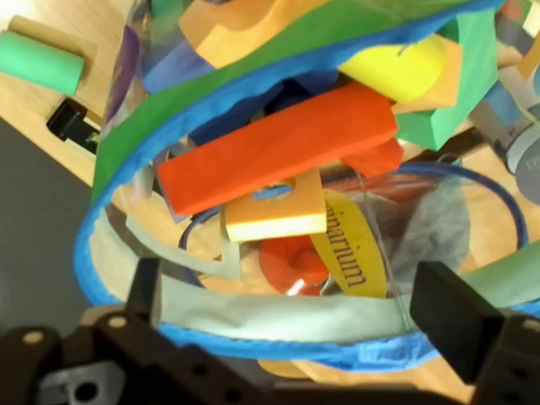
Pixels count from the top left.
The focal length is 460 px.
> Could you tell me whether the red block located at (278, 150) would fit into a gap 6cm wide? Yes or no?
yes
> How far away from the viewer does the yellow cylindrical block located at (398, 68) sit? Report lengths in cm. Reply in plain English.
Looking through the camera, the yellow cylindrical block located at (398, 68) is about 26.3cm away.
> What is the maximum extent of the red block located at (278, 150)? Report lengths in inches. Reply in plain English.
The maximum extent of the red block located at (278, 150) is roughly 6.0in.
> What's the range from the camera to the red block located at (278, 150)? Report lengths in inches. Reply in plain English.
The red block located at (278, 150) sits 11.7in from the camera.
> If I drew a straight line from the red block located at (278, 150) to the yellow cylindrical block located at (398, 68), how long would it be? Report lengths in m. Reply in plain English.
A straight line from the red block located at (278, 150) to the yellow cylindrical block located at (398, 68) would be 0.082m long.
